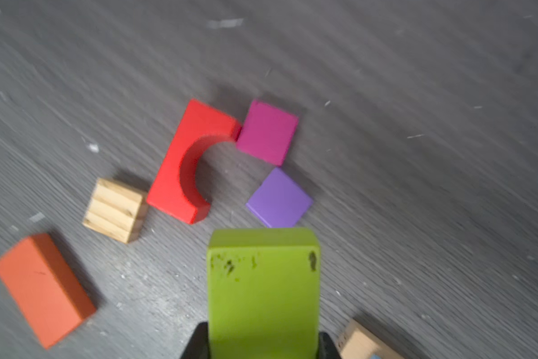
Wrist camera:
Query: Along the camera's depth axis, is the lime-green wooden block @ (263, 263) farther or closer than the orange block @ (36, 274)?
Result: closer
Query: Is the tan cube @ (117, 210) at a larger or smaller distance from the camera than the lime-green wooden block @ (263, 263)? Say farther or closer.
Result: farther
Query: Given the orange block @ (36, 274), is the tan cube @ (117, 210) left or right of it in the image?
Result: right
